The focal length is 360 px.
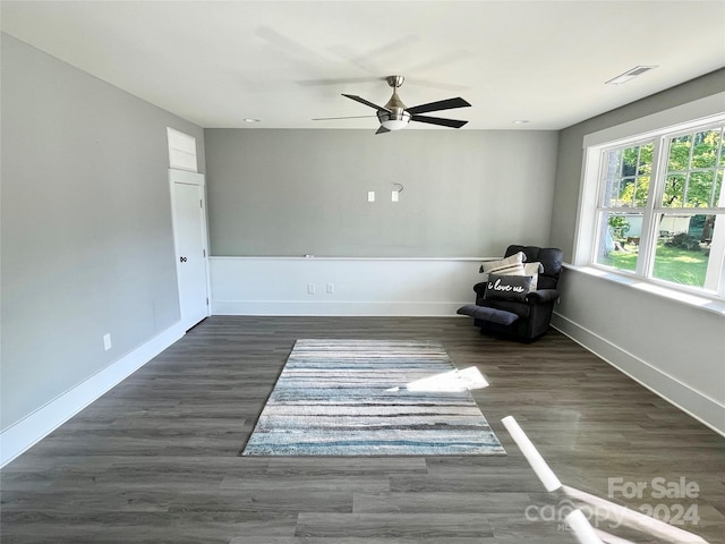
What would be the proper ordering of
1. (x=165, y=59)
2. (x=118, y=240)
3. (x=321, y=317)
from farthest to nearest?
(x=321, y=317)
(x=118, y=240)
(x=165, y=59)

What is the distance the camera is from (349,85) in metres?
2.95

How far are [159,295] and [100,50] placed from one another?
2233 millimetres

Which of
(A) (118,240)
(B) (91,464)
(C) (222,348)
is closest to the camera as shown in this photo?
(B) (91,464)

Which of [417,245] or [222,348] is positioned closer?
[222,348]

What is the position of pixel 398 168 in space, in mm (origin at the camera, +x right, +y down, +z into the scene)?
(484, -1405, 4859)

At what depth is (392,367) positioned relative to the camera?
3414mm

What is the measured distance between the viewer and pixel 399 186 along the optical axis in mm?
4898

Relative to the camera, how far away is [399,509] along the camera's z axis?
1798mm

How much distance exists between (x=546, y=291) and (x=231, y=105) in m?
3.93

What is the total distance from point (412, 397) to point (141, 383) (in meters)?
2.32

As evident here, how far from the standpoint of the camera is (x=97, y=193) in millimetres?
2846

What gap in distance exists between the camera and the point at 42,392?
2.37m

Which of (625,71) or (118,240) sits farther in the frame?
(118,240)

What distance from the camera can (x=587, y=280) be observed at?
405cm

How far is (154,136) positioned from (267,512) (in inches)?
140

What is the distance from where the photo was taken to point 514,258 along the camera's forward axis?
14.4ft

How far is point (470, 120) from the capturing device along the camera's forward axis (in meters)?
4.22

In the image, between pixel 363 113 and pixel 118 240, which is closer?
pixel 118 240

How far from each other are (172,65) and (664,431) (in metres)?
4.28

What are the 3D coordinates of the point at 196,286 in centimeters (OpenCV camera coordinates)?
(-213, 18, 461)

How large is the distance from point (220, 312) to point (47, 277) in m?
2.72

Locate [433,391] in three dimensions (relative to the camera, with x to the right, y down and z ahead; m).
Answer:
(0.59, 0.99, 2.96)
